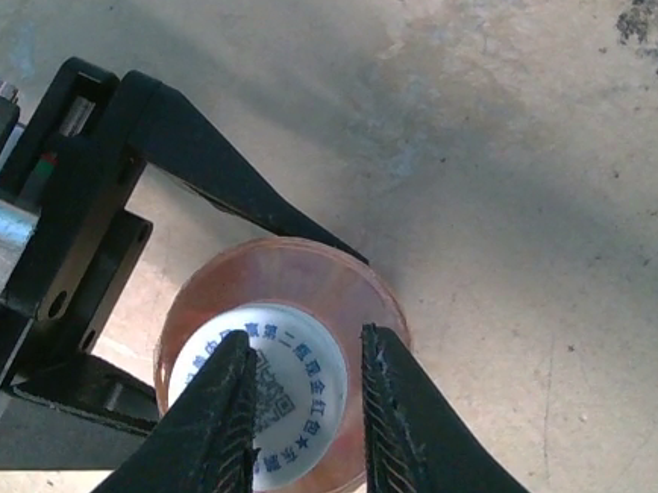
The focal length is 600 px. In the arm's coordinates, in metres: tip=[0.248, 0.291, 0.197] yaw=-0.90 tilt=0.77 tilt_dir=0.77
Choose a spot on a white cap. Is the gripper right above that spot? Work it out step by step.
White cap: pixel (290, 389)
Spot straight below the gripper: (314, 359)
Gap right in the image ≈ -0.004 m
Gap up in the image ≈ -0.005 m
Image right, in the arm's axes = (cos(yaw), sin(yaw)) = (cos(-0.90), sin(-0.90)) = (0.622, -0.783)
Image up, in the arm's axes = (-sin(yaw), cos(yaw)) = (0.783, 0.622)
Move = gap right * image right + gap up * image up = -0.004 * (0.622, -0.783) + (-0.005) * (0.783, 0.622) = (-0.006, 0.000) m
Target = tip + move = (0.248, 0.291) + (-0.006, 0.000) = (0.242, 0.291) m
Distance to move = sqrt((-0.006)^2 + 0.000^2) = 0.006 m
Lined up (within 0.02 m)? 0.006 < 0.02, so yes
